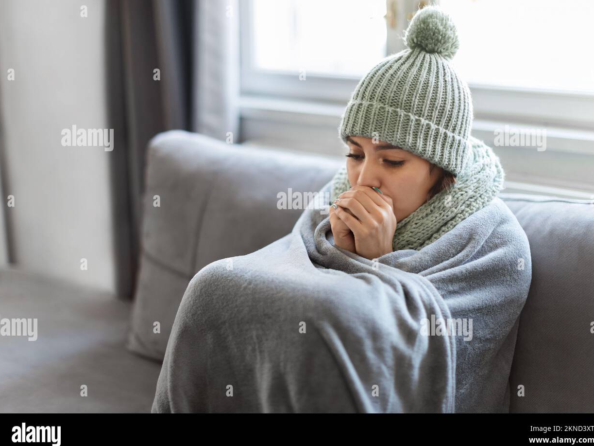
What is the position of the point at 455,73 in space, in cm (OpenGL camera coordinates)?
(30, 28, -118)

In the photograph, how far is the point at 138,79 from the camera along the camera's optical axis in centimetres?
202

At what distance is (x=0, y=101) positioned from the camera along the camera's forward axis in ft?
8.13

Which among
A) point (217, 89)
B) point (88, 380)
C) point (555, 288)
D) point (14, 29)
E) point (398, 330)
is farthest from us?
point (14, 29)

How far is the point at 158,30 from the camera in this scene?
76.2 inches

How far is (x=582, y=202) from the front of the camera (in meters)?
1.26

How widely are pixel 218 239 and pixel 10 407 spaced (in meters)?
0.61

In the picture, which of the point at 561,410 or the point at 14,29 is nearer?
the point at 561,410

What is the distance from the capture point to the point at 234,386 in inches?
40.7

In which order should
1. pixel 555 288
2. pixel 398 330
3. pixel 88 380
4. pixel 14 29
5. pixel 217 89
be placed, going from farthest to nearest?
pixel 14 29, pixel 217 89, pixel 88 380, pixel 555 288, pixel 398 330

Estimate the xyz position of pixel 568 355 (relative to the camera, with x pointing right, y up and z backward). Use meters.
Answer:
(0.48, -0.24, -1.12)

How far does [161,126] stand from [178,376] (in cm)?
121

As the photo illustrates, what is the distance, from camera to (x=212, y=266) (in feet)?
3.52

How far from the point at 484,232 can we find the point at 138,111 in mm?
1313

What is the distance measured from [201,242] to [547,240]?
82 centimetres

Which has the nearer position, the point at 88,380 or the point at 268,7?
the point at 88,380

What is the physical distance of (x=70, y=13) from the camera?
2.21 m

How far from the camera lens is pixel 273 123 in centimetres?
203

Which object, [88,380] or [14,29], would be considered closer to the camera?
[88,380]

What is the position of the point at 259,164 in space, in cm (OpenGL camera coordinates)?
(-10, 15, -161)

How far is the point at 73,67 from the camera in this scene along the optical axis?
2.25 meters

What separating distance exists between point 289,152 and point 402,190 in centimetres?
79
